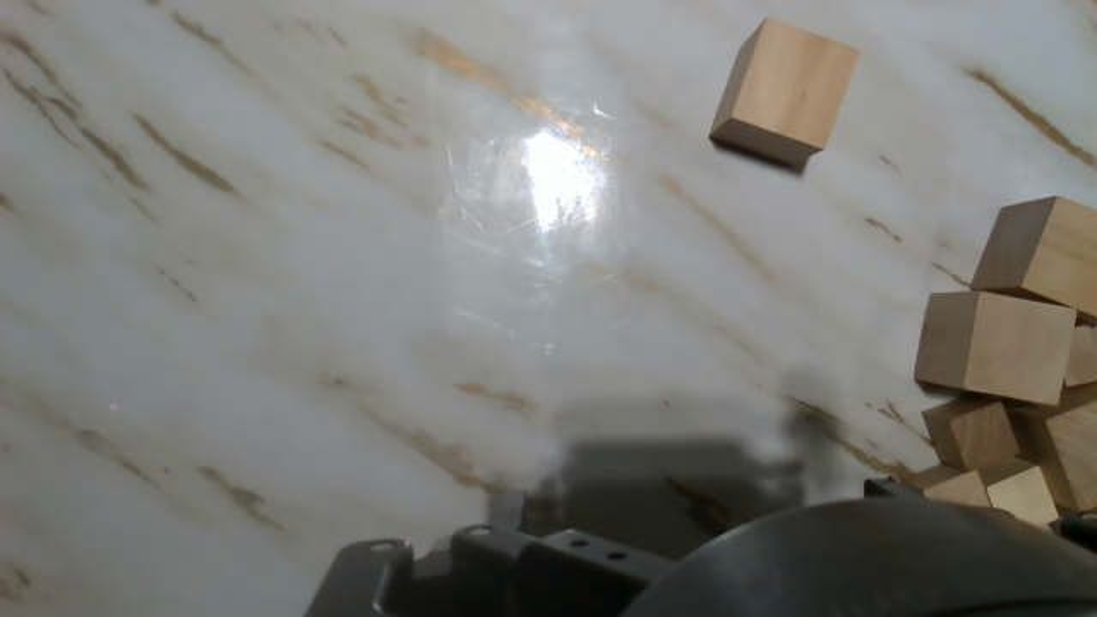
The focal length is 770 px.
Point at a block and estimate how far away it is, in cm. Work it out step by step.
Location: (996, 336)
Endpoints: (986, 392), (1003, 296)
Size in pixels = √((1003 - 986)² + (392 - 296)²) = 97 px
Real size ≈ 4.7 cm
Depth = focal length · real size / size in pixels = 770 · 4.7 / 97 = 37.3 cm
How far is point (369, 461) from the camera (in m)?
0.426
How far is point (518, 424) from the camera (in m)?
0.425
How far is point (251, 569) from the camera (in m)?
0.427
